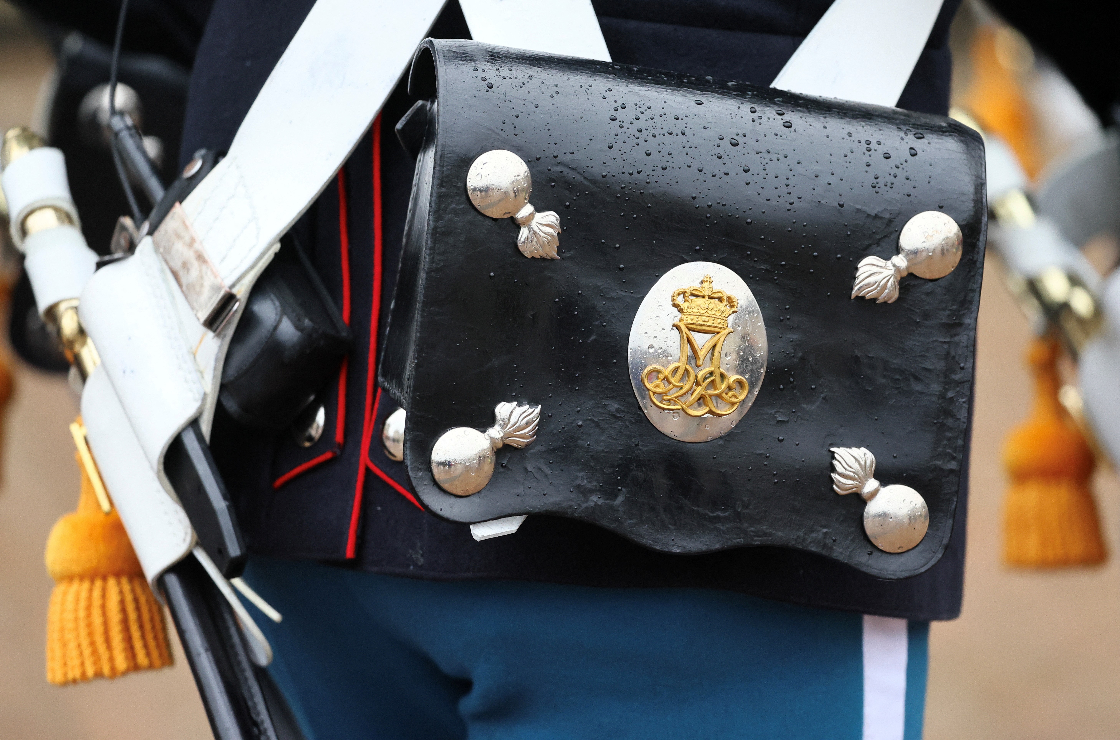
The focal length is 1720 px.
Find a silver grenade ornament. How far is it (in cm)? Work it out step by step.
Pixel: (912, 257)
Edges: (852, 297), (959, 226)
Size in the image = sqrt((959 - 852)**2 + (297 - 226)**2) = 128 px
True size ~ 4.8 cm
Depth = focal length * true size / size in the image = 1720 * 4.8 / 128 = 64.5 cm
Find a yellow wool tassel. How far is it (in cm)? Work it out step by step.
Pixel: (100, 599)
Edges: (80, 460), (113, 677)
Size in the image = sqrt((113 - 80)**2 + (677 - 460)**2) = 219 px
True size ~ 9.8 cm
Depth = focal length * true size / size in the image = 1720 * 9.8 / 219 = 77.0 cm
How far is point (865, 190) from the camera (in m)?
0.644
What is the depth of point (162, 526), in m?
0.708
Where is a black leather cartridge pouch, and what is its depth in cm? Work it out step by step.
Pixel: (647, 227)
Edges: (410, 218), (970, 389)
Size in the image = sqrt((970 - 410)**2 + (389 - 218)**2) = 586 px
True size ~ 21.4 cm
Depth = focal length * true size / size in the image = 1720 * 21.4 / 586 = 62.8 cm
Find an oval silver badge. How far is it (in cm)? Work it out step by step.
Pixel: (698, 352)
Edges: (689, 441), (705, 262)
Size in the image = sqrt((705 - 689)**2 + (441 - 262)**2) = 180 px
True size ~ 6.6 cm
Depth = focal length * true size / size in the image = 1720 * 6.6 / 180 = 63.1 cm
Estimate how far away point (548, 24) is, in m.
0.649
